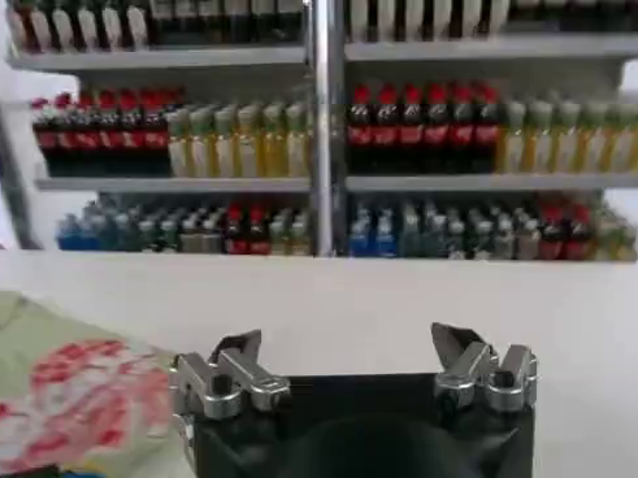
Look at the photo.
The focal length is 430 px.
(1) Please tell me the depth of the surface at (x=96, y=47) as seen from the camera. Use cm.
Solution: 128.8
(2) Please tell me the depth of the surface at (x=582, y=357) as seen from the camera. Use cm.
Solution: 37.4
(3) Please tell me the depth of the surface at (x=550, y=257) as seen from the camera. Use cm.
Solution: 125.3
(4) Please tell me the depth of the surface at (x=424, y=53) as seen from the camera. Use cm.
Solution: 114.7
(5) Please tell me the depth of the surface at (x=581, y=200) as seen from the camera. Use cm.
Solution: 133.7
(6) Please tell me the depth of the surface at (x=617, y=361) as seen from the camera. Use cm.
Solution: 36.8
